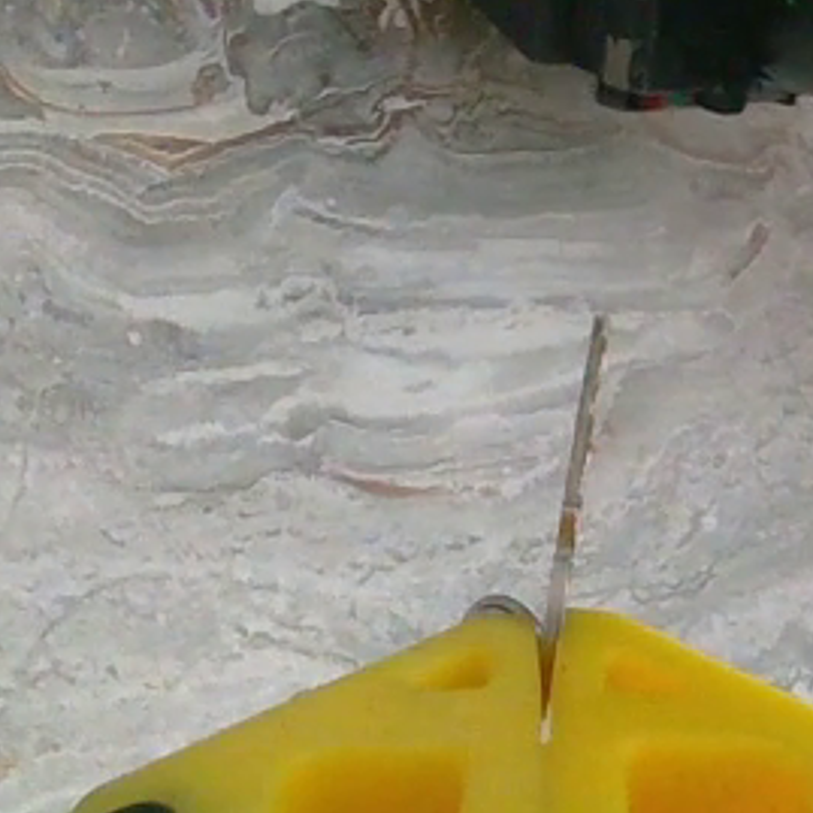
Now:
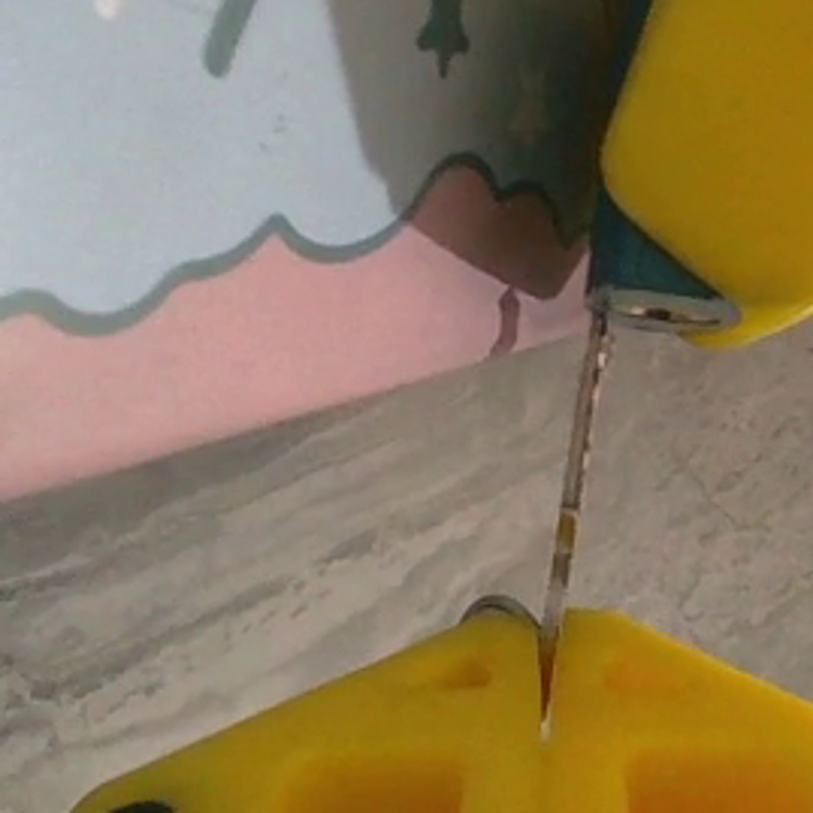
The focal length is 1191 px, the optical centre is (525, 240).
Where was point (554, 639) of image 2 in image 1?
on the gripper
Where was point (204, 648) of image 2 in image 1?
[444, 319]
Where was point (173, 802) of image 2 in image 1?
on the gripper
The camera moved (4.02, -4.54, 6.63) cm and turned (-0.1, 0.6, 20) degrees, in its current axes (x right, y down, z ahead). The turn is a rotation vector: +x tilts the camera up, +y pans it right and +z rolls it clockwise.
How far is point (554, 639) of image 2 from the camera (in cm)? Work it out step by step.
Match in image 1: it moves with the camera, so can't triangulate
Depth ≈ 8.4 cm
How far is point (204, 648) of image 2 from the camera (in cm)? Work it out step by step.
Match in image 1: (444, 319)
Lens distortion: small
Without the rotation = (444, 319) rotated by (0.1, -0.6, -20) degrees = (463, 342)
Shift in y = 342 - 648 = -306 px
Pixels from centre = 342 - 240 = 102 px
Depth = (focal length × move down - pixels from centre × move ahead) / shift = (1191 × (-4.54) - 102 × 6.63) / (-306) = (-5407.14 - 676.26) / (-306) = -6083.4 / (-306) = 19.9 cm
